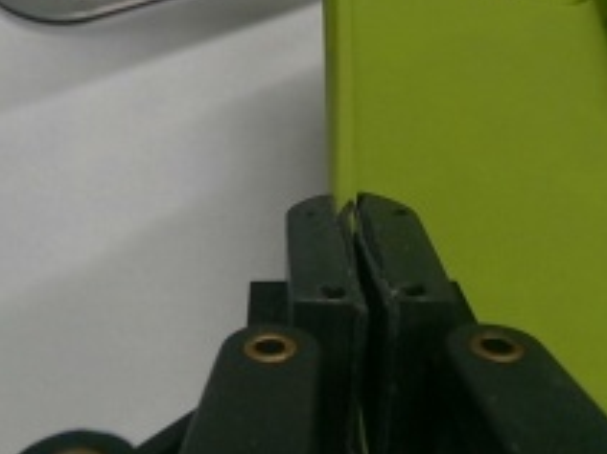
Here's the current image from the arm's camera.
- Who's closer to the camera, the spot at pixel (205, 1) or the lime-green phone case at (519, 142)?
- the lime-green phone case at (519, 142)
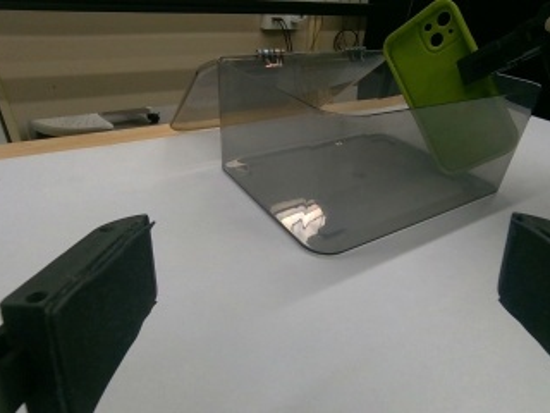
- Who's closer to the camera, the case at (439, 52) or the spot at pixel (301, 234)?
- the spot at pixel (301, 234)
